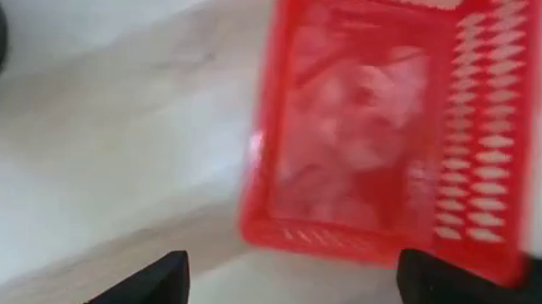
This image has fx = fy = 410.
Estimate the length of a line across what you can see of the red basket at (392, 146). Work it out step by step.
Real span ≈ 12.4 cm
Edges: (260, 98), (536, 125)
Span in pixels = √((536 - 260)² + (125 - 98)²) = 277 px
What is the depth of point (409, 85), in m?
0.224
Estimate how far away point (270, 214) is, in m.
0.214
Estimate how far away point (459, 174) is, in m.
0.205
